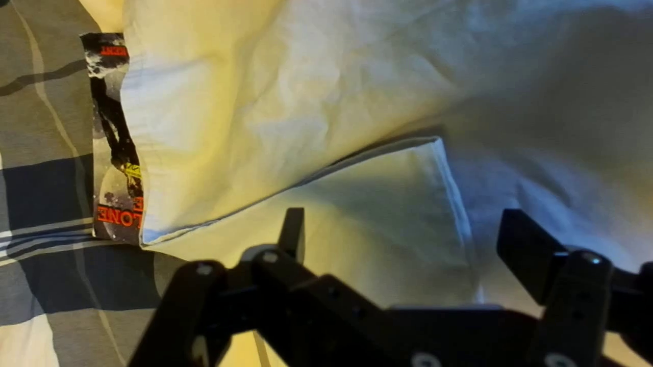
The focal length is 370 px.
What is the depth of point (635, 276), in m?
0.114
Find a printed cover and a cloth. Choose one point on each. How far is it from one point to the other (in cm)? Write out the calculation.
Printed cover: pixel (116, 167), depth ≈ 31.6 cm
Cloth: pixel (82, 284), depth ≈ 34.9 cm
Gap across the image ≈ 11.9 cm
Depth gap = 34.9 − 31.6 = 3.3 cm
Total distance = √(gap across the image² + depth gap²) = √(11.9² + 3.3²) = 12.3 cm
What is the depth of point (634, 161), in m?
0.154
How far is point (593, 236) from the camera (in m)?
0.159
